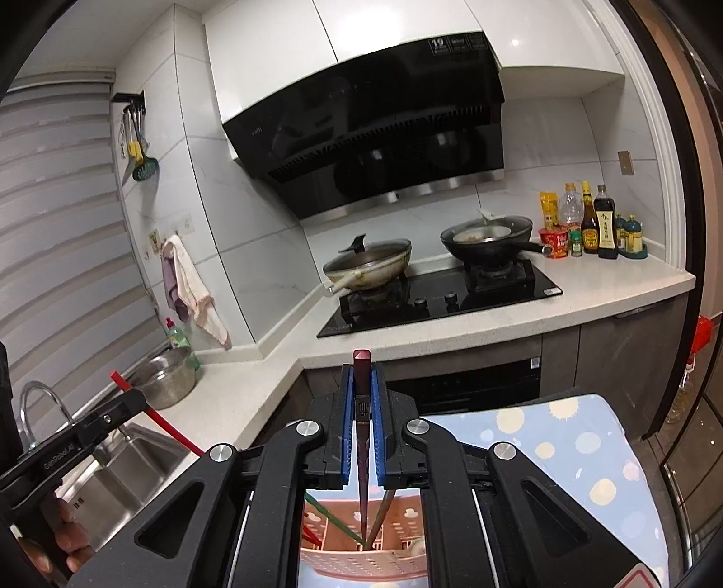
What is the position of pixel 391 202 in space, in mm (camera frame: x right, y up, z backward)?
(111, 410, -1076)

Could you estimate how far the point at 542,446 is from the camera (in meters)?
0.344

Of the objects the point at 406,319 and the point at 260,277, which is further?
the point at 260,277

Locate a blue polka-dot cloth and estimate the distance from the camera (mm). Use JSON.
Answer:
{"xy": [583, 452], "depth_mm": 293}

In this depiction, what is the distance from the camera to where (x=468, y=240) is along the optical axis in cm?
80.3

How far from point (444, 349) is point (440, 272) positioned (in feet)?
1.647

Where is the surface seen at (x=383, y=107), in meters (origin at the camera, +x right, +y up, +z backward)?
(0.059, 0.581, -0.681)

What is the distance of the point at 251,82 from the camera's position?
665 mm

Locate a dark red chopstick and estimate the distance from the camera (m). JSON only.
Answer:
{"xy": [362, 384], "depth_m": 0.111}

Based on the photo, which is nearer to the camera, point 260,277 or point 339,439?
point 339,439

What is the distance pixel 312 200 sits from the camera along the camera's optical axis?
1.085 meters

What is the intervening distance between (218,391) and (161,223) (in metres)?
0.595

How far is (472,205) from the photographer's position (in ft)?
3.446

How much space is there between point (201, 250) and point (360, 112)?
63.8 cm

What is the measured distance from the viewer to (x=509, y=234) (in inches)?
28.21

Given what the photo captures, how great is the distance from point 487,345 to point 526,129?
3.070 feet

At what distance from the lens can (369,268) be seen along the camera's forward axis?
0.854 metres

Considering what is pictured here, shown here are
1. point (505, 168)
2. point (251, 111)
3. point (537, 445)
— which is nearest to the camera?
point (537, 445)

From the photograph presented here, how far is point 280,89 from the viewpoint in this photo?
645 mm
